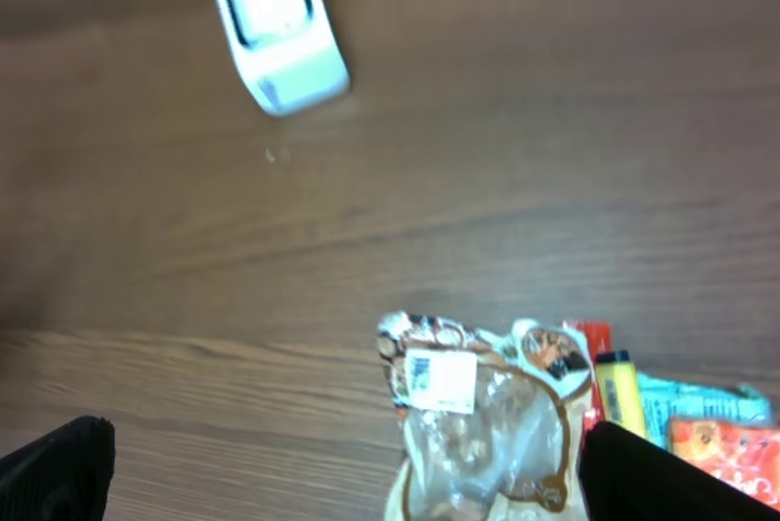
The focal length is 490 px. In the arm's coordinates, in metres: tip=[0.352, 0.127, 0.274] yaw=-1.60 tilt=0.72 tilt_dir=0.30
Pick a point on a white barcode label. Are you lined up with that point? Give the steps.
White barcode label: at (444, 379)
Where the gripper would land if lowered vertically: (453, 403)
Error right in the picture: about -0.005 m
Error up in the picture: about 0.016 m
Picture right, in the arm's axes = (cos(yaw), sin(yaw)) = (cos(-1.60), sin(-1.60)) = (-0.029, -1.000)
Picture up, in the arm's axes = (-sin(yaw), cos(yaw)) = (1.000, -0.029)
Move = error right * picture right + error up * picture up = -0.005 * (-0.029, -1.000) + 0.016 * (1.000, -0.029) = (0.016, 0.005) m
New position = tip + move = (0.352, 0.127) + (0.016, 0.005) = (0.368, 0.132) m
Distance to move = sqrt(0.016^2 + 0.005^2) = 0.017 m
Lined up (within 0.02 m)? 0.017 < 0.02, so yes
